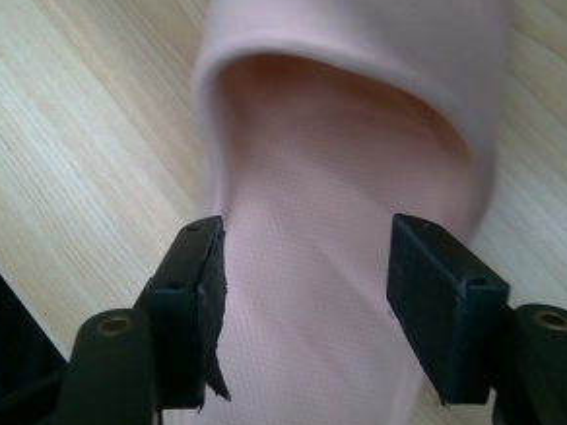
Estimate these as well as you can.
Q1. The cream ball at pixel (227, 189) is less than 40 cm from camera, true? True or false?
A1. no cream ball visible

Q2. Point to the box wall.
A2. box wall not visible

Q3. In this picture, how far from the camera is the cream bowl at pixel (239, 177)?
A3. not in view

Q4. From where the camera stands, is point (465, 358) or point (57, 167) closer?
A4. point (465, 358)

